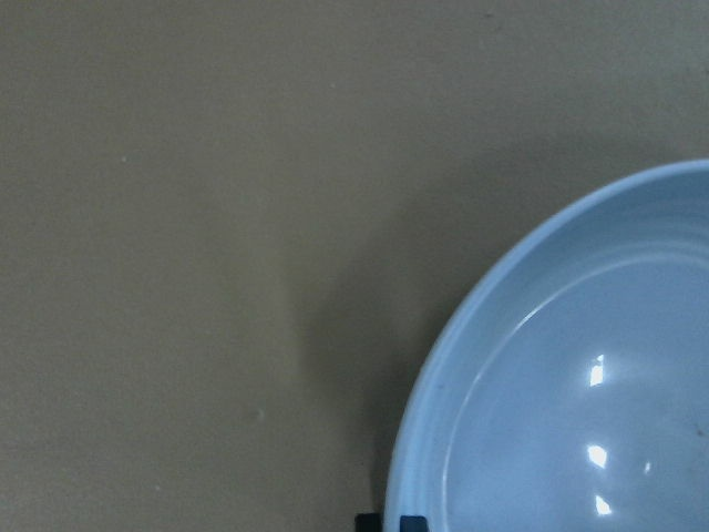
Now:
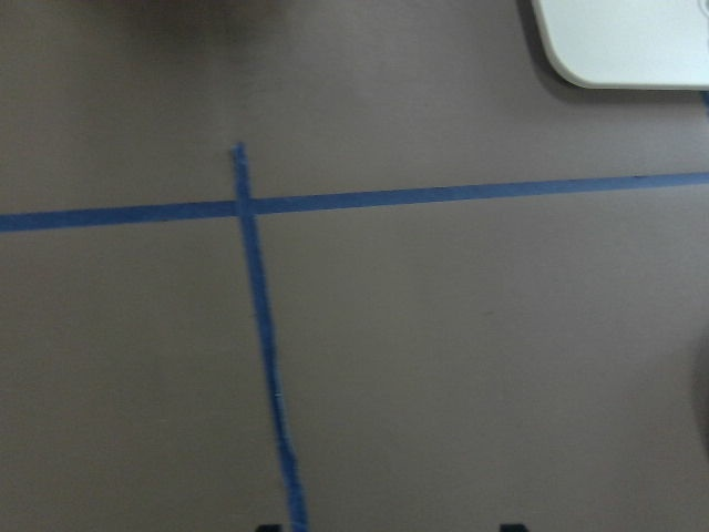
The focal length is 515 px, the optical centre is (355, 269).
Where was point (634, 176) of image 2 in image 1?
out of view
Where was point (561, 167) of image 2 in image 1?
out of view
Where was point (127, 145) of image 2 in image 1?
out of view
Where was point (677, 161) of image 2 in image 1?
out of view
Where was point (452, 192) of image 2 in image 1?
out of view
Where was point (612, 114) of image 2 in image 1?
out of view
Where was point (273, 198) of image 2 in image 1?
out of view
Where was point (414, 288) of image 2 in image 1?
out of view
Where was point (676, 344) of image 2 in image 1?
out of view
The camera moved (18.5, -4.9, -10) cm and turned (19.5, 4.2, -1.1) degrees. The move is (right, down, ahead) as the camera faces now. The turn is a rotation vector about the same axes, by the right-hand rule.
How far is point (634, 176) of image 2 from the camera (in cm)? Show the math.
Match in image 1: out of view, so can't triangulate
Depth ≈ 39.8 cm
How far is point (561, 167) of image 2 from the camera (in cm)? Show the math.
Match in image 1: out of view, so can't triangulate
Depth ≈ 38.1 cm
